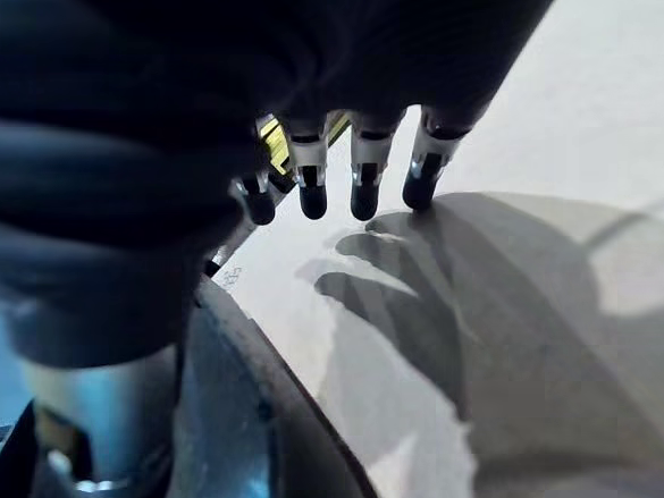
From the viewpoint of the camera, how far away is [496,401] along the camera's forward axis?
9.8 centimetres

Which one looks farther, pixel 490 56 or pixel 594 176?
pixel 594 176

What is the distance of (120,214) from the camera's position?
0.169 ft

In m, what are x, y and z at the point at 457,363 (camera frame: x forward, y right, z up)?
(0.111, 0.038, -0.035)

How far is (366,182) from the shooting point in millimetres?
140

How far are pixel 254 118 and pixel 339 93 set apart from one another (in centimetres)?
2.8

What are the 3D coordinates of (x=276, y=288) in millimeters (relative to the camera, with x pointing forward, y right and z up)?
(203, -32, -23)

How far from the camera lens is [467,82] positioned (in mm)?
82

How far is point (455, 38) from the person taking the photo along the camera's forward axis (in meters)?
0.070

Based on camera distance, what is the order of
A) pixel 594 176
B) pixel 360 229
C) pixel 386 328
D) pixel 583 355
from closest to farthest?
pixel 583 355 < pixel 594 176 < pixel 386 328 < pixel 360 229

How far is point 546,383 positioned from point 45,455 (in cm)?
12.0

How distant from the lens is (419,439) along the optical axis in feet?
0.342

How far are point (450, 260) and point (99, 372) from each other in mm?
115

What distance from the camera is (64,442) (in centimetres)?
7.2

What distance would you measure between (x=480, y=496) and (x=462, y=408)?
0.021m

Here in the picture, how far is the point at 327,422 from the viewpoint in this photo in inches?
5.02

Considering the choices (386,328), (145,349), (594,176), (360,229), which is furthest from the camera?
(360,229)

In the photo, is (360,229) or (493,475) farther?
(360,229)

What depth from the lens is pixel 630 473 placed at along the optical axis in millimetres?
74

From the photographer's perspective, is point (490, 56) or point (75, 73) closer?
point (75, 73)

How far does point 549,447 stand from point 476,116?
83 mm

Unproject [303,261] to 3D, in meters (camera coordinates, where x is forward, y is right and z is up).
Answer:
(0.201, -0.016, -0.007)

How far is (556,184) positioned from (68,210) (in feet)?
0.433
